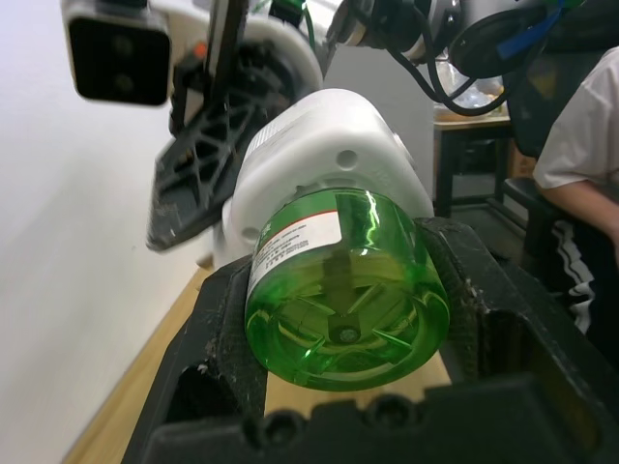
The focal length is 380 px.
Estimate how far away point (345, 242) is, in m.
0.077
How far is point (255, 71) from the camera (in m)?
0.151
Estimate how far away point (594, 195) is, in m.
0.846
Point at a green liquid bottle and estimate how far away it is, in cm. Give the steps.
Pixel: (346, 313)
Edge pixels: (347, 188), (347, 390)
Size in pixels = 390 − 188 = 202 px
True size ≈ 4.8 cm
Distance = focal length × true size ÷ size in pixels = 380 × 4.8 ÷ 202 = 9.0 cm
